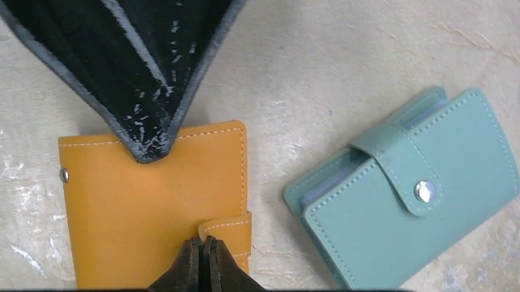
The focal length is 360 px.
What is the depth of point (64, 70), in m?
0.098
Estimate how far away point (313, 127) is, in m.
0.188
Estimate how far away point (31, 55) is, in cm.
16.1
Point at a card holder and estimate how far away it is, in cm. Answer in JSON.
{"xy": [139, 206], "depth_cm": 14.7}
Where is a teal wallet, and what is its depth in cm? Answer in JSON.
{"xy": [420, 179], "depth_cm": 16.6}
